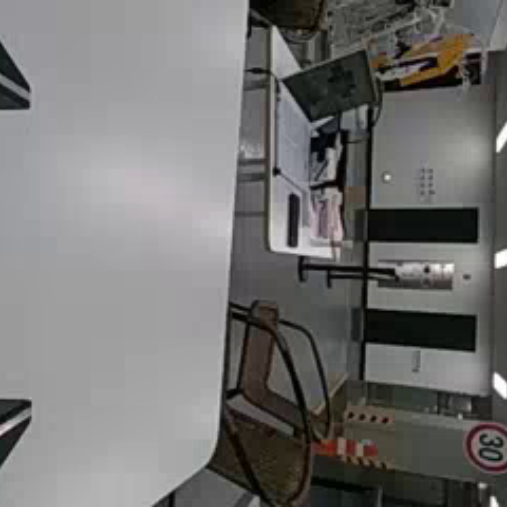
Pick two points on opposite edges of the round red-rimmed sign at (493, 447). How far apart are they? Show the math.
Actual size ≈ 45.4 cm
Opposite edges: (493, 423), (493, 474)
Size in pixels = 474 - 423 = 51 px
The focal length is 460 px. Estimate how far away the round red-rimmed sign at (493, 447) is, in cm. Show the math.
Depth = focal length × actual size / size in pixels = 460 × 45.4 / 51 = 409.5 cm
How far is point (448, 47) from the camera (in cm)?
563.3
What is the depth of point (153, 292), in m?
0.45
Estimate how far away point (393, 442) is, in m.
7.34
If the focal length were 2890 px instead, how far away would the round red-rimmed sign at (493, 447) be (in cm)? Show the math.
Depth = focal length × actual size / size in pixels = 2890 × 45.4 / 51 = 2572.7 cm
